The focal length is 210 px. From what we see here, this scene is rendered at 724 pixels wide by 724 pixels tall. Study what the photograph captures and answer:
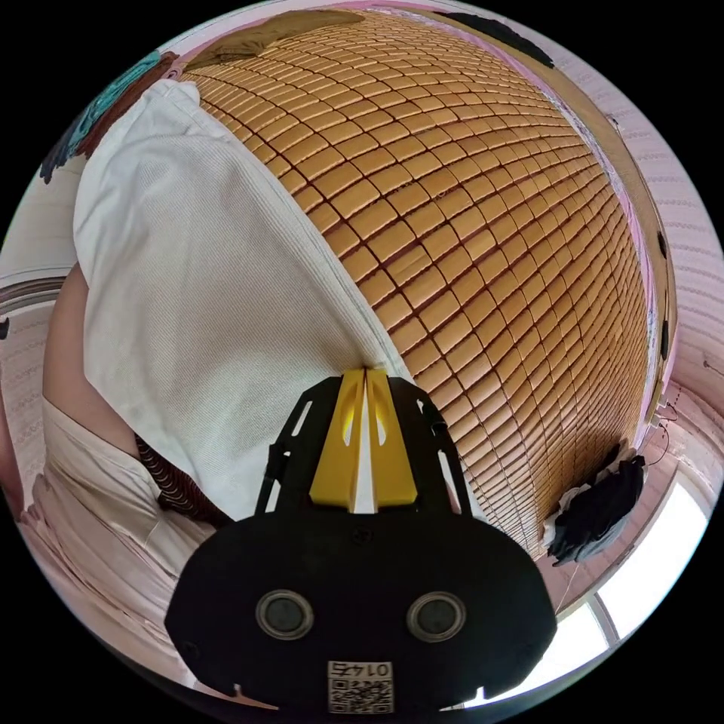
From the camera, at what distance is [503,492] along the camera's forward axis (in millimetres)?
239

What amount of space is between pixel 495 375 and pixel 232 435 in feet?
0.839

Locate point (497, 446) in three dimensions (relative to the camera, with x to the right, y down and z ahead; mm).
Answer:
(157, 89, 211)

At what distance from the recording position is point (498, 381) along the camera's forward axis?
0.188 meters

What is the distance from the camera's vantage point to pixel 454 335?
0.173 metres

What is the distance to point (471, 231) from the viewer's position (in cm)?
15.1

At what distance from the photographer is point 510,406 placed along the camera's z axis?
0.651ft

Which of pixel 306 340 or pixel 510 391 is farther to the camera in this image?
pixel 510 391

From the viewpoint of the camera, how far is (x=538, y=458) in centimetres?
22.8

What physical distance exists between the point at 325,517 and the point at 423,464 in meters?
0.037

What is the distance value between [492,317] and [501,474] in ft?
0.670

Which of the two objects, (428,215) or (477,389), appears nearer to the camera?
(428,215)

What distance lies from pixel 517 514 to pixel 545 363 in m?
0.286

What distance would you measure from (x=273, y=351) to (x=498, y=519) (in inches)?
16.24

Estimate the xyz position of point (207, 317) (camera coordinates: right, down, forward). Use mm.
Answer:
(-122, -42, 136)

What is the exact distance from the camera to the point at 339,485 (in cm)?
6.2

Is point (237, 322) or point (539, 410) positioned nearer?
point (237, 322)

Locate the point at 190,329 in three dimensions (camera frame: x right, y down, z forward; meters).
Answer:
(-0.142, -0.034, 0.137)

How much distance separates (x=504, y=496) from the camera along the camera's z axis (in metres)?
0.243

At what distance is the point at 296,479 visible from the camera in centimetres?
6.3

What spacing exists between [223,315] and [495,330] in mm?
235
